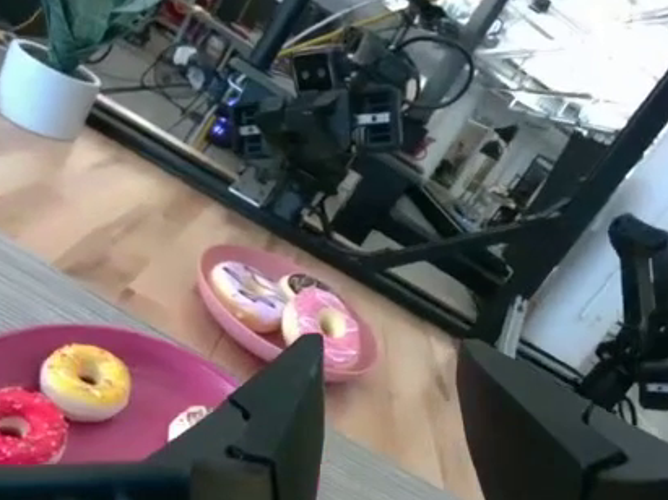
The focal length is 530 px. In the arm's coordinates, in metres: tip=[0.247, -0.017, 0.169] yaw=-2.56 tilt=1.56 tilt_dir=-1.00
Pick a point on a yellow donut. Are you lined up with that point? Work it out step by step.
Yellow donut: at (83, 375)
Going straight down, the gripper lands: below the picture
Gap right in the picture ≈ -0.079 m
Gap up in the picture ≈ 0.133 m
Picture right, in the arm's axes = (cos(yaw), sin(yaw)) = (cos(-2.56), sin(-2.56)) = (-0.836, -0.549)
Picture up, in the arm's axes = (-sin(yaw), cos(yaw)) = (0.549, -0.836)
Move = gap right * picture right + gap up * picture up = -0.079 * (-0.836, -0.549) + 0.133 * (0.549, -0.836) = (0.139, -0.068) m
Goal = tip + move = (0.247, -0.017) + (0.139, -0.068) = (0.386, -0.085) m
Length of the move = sqrt(0.139^2 + (-0.068)^2) = 0.155 m
Lined up (within 0.02 m)? 0.155 >= 0.02, so no
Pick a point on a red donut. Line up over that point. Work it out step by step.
Red donut: at (8, 426)
Going straight down, the gripper lands: below the picture
Gap right in the picture ≈ -0.090 m
Gap up in the picture ≈ 0.091 m
Picture right, in the arm's axes = (cos(yaw), sin(yaw)) = (cos(-2.56), sin(-2.56)) = (-0.836, -0.549)
Picture up, in the arm's axes = (-sin(yaw), cos(yaw)) = (0.549, -0.836)
Move = gap right * picture right + gap up * picture up = -0.090 * (-0.836, -0.549) + 0.091 * (0.549, -0.836) = (0.125, -0.027) m
Goal = tip + move = (0.247, -0.017) + (0.125, -0.027) = (0.372, -0.044) m
Length of the move = sqrt(0.125^2 + (-0.027)^2) = 0.128 m
Already lined up (within 0.02 m)? 0.128 >= 0.02, so no
